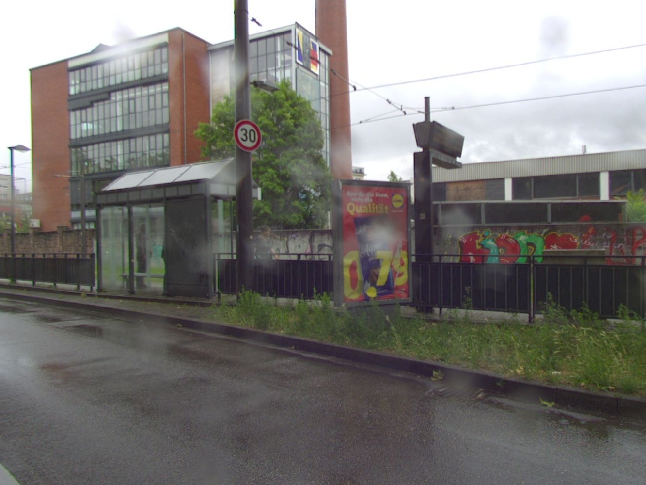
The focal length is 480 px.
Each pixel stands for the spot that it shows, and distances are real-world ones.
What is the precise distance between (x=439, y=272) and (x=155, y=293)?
7.26 m

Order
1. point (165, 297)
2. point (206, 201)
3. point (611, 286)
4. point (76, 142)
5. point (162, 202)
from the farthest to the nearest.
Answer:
point (76, 142) > point (162, 202) > point (165, 297) > point (206, 201) > point (611, 286)

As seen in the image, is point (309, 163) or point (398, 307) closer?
point (398, 307)

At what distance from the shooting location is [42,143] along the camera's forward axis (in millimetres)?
46845

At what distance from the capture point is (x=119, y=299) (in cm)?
1214

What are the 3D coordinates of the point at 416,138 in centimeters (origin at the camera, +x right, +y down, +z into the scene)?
(156, -169, 802)

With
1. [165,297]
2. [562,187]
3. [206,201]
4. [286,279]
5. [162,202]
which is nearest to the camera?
[286,279]

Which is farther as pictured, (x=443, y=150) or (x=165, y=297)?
(x=165, y=297)

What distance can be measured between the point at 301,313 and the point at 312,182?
2500 centimetres

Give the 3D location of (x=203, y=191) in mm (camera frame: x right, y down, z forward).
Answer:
(-2577, -1066, 10651)

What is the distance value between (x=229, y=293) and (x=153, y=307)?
189 cm

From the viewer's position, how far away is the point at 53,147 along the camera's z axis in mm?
46283

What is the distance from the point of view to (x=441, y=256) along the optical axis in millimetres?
7743

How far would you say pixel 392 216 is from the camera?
7.44 m

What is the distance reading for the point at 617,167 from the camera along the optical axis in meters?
20.2

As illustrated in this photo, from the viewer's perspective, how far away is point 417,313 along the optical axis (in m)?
8.05

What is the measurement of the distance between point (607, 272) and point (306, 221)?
92.5 feet

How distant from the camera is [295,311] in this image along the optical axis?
8.94 meters

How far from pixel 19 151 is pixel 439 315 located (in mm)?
15577

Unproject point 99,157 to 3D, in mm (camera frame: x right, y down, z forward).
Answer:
(-19335, -7170, 43042)

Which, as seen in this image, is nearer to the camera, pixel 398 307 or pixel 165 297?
pixel 398 307

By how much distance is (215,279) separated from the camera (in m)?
10.5

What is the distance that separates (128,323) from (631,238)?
1483 centimetres
